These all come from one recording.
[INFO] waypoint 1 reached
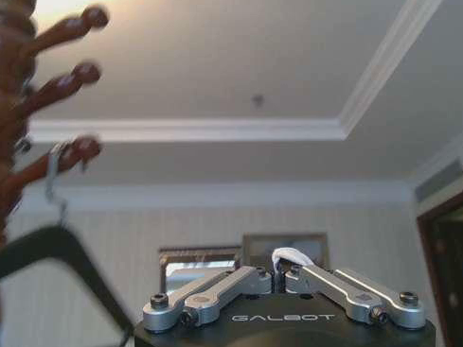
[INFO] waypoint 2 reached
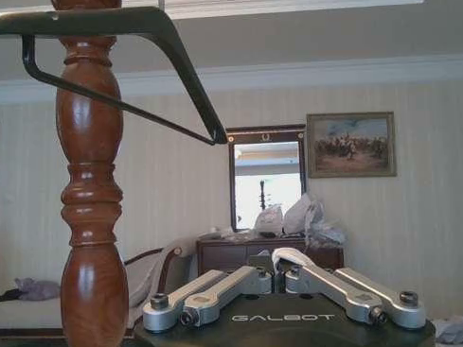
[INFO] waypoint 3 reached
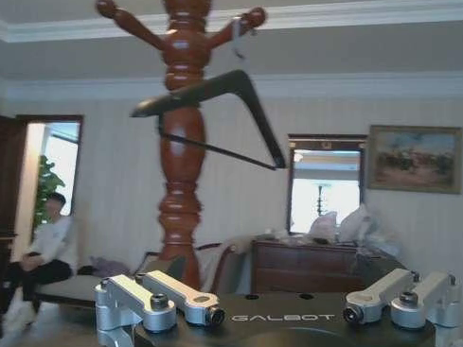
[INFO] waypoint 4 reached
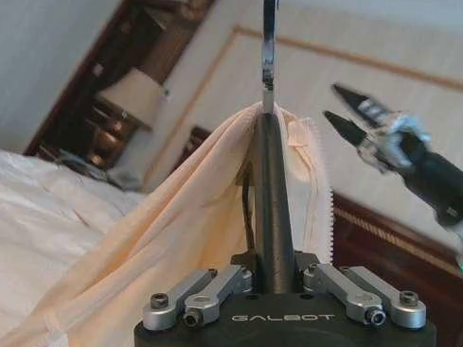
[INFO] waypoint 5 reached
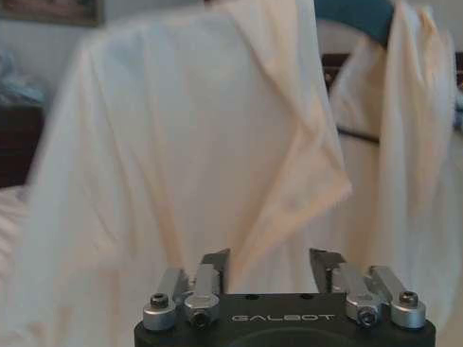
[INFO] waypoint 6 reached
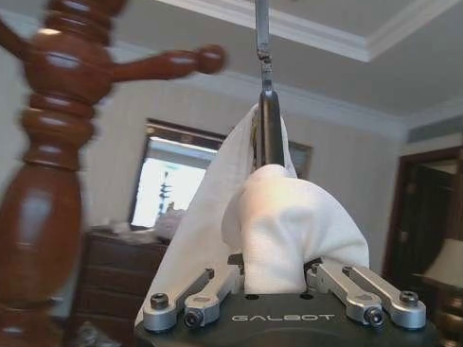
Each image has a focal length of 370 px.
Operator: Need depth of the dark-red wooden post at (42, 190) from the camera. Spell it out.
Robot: thirty-six centimetres
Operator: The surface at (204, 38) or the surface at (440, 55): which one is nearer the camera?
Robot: the surface at (440, 55)
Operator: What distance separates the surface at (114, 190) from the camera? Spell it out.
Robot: three hundred thirty centimetres
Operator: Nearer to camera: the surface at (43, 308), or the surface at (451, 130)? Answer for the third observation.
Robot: the surface at (451, 130)
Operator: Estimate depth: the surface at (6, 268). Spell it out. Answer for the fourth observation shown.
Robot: sixty-six centimetres
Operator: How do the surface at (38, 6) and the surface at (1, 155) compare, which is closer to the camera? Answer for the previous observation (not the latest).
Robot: the surface at (1, 155)
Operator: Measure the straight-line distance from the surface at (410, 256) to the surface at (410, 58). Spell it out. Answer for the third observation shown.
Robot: one hundred seventy-four centimetres
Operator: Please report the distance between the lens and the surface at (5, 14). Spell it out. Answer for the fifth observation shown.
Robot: two hundred eighty-one centimetres
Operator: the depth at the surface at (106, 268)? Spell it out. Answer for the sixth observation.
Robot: two hundred eighty centimetres
